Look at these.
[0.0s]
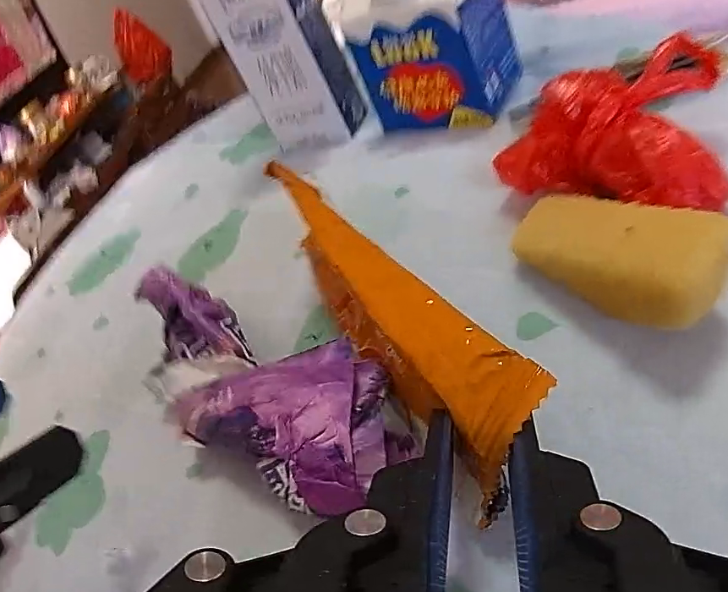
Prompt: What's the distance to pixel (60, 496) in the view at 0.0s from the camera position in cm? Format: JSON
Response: {"result_cm": 21.3}

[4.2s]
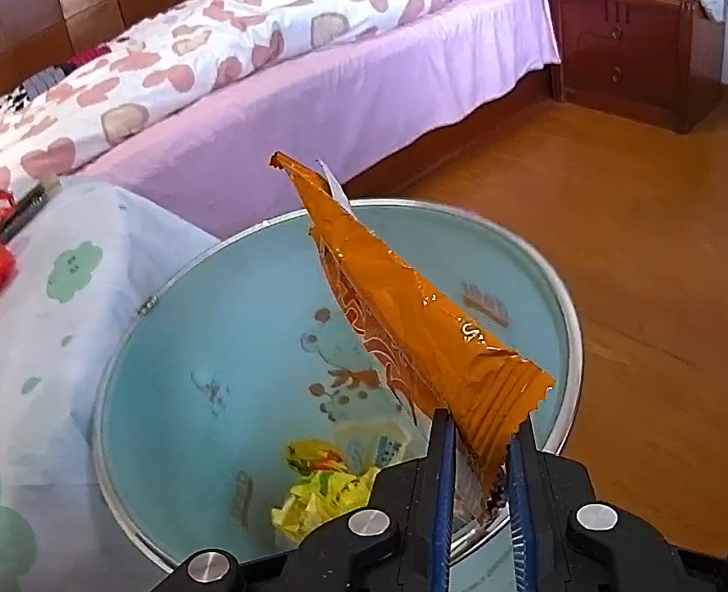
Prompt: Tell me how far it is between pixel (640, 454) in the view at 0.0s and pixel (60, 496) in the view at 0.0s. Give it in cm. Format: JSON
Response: {"result_cm": 25.1}

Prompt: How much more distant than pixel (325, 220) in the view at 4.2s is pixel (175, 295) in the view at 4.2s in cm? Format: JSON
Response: {"result_cm": 11.9}

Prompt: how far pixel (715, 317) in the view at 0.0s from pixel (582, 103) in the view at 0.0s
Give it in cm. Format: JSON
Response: {"result_cm": 9.1}

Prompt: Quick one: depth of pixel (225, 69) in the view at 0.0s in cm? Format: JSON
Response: {"result_cm": 313.3}

